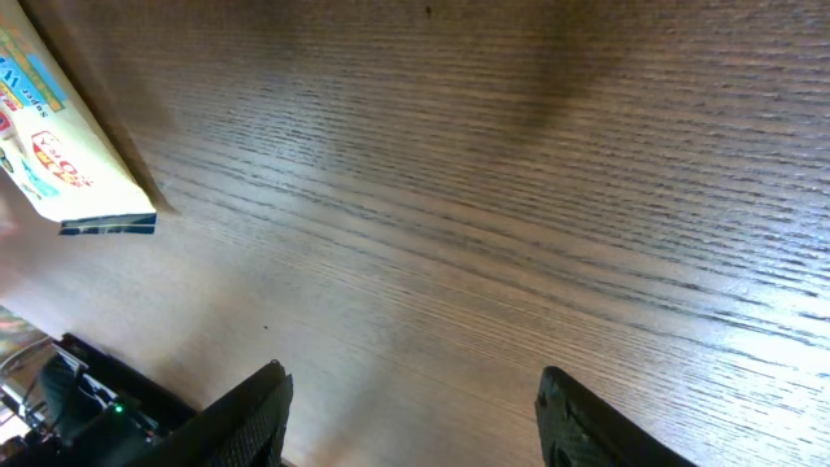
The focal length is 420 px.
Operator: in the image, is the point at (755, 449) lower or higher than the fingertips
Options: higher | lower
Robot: lower
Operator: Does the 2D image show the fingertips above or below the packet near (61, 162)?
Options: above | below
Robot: below
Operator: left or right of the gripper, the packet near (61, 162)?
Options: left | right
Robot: left
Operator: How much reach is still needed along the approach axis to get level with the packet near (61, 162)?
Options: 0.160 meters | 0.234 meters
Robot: 0.160 meters
